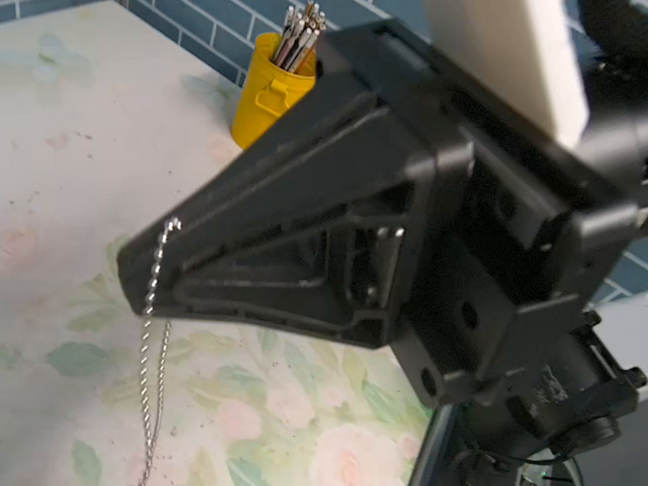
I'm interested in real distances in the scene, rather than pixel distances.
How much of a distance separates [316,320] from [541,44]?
0.079 metres

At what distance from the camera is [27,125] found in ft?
1.544

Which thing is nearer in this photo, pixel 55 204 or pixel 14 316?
pixel 14 316

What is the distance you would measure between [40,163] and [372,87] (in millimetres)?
451

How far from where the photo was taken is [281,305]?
0.126 m

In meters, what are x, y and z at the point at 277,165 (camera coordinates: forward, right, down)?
(0.114, -0.013, -0.018)

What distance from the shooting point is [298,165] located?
4.41 inches

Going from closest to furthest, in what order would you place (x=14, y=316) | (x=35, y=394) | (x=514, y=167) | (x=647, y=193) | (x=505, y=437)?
(x=514, y=167), (x=647, y=193), (x=35, y=394), (x=14, y=316), (x=505, y=437)

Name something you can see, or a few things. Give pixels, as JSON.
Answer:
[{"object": "necklace chain", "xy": [150, 299]}]

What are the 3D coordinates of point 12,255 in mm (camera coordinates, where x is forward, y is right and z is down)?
(365, -278, 10)

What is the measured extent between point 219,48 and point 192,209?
0.701 m

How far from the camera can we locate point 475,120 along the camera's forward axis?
0.114m

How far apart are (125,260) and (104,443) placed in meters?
0.260

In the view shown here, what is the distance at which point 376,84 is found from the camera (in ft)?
0.393

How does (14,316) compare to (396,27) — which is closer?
(396,27)

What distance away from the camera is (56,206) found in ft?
1.370

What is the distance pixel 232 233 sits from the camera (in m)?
0.108

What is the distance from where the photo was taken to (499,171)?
0.104 metres
